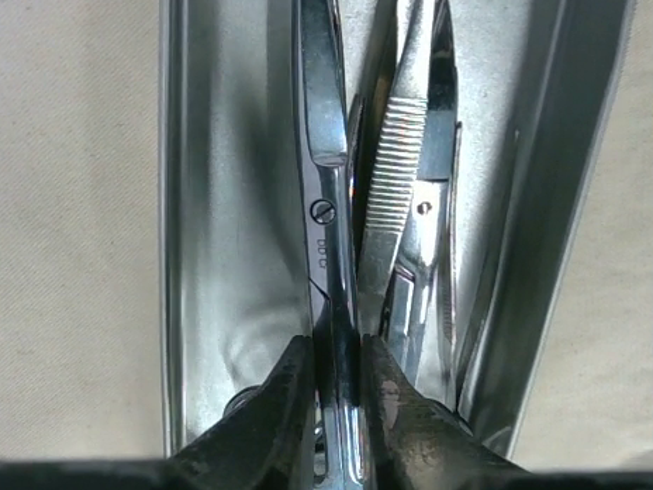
(1) Give me the range from the camera to the slim scissor-handled instrument at pixel x=324, y=189. Report lengths in mm.
Solution: 140
(2) From where this photo was taken, how far away is point x=182, y=96 in mm?
Solution: 140
(3) Point x=30, y=213 — depth in mm?
Solution: 145
(4) Can you measure point x=641, y=462 to the slim scissor-handled instrument at pixel x=324, y=189 in mm?
Solution: 145
(5) Quick one: depth of point x=641, y=462 in mm?
Solution: 194
(6) Need depth of point x=94, y=179 from the camera. Report lengths in mm.
Solution: 143
(7) So which is further, point x=439, y=278 or point x=110, y=93?
Solution: point x=439, y=278
(8) Find the real distance, not the image one, between point x=94, y=179 and point x=30, y=213. Report lengths in mm.
Solution: 18
